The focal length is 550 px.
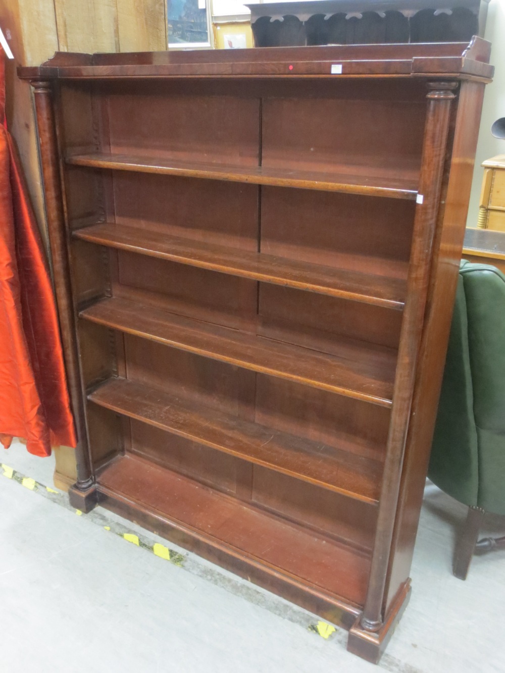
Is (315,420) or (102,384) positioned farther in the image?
(102,384)

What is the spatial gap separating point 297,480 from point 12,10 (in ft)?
5.56

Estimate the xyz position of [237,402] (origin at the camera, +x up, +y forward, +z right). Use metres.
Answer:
(-0.23, 1.87, -0.05)

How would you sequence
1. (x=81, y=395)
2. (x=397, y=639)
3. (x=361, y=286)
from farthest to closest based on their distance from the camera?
(x=81, y=395)
(x=397, y=639)
(x=361, y=286)

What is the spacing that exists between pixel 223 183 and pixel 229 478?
1052 mm

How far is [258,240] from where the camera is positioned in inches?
63.8

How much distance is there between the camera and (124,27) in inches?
72.9

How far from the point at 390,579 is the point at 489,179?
2782 mm

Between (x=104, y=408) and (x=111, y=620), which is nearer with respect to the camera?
(x=111, y=620)

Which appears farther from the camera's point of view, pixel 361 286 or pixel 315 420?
pixel 315 420

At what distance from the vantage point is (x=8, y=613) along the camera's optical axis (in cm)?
169

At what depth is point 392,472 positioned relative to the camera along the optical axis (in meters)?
1.38

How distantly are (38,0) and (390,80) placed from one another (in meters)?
1.10

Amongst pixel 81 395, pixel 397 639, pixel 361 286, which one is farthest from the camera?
pixel 81 395

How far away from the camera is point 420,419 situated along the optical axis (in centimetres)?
141

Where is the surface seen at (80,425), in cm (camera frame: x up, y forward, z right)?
(-33, 203, -64)

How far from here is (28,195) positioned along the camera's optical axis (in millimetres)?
1798

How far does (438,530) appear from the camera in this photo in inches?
80.5

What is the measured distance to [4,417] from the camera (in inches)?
78.4

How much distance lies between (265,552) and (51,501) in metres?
0.91

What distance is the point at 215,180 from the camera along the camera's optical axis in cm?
164

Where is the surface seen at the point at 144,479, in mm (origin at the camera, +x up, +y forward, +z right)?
(-559, 2135, -422)

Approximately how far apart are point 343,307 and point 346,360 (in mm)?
151
